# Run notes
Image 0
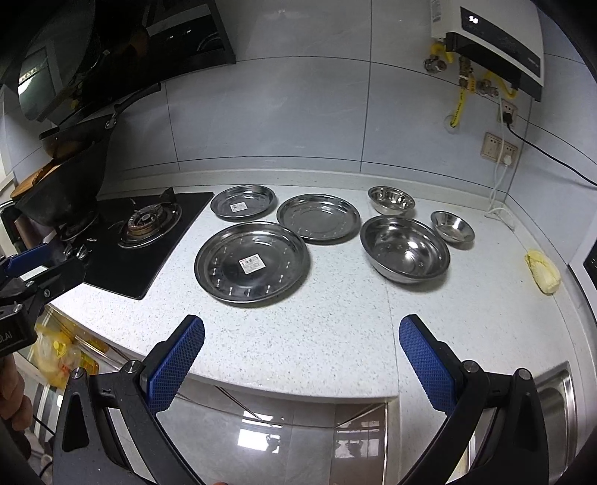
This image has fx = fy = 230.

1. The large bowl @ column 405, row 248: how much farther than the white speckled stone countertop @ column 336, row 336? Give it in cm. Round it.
13 cm.
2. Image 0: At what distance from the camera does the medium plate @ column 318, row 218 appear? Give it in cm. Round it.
51 cm.
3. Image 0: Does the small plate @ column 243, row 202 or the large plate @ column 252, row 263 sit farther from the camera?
The small plate.
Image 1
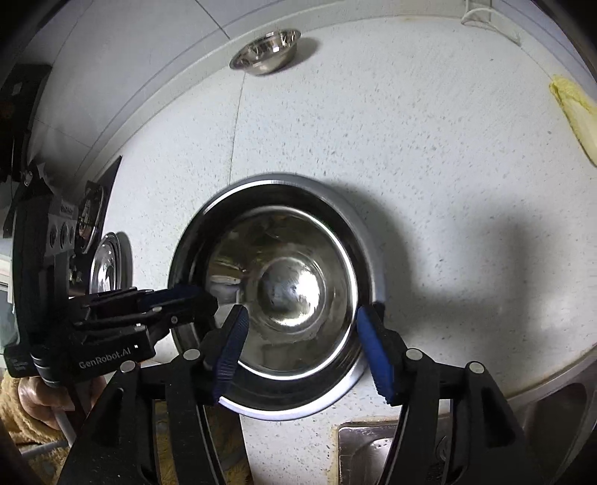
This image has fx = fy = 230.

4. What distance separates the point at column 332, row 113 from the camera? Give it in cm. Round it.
20 cm.
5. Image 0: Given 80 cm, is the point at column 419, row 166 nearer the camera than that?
Yes.
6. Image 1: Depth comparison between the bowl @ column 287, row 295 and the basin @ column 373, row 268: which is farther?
The bowl.
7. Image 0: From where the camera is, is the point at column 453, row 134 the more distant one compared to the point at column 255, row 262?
Yes.
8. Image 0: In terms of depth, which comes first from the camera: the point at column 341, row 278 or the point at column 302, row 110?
The point at column 341, row 278.
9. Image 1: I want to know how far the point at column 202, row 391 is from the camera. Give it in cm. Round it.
6 cm.
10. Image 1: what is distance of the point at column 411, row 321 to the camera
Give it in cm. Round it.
14 cm.
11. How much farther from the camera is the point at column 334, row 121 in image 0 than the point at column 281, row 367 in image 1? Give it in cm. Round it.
36 cm.
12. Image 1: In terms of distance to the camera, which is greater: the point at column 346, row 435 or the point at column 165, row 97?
The point at column 165, row 97.
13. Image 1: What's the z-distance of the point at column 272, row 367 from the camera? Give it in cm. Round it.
16 cm.
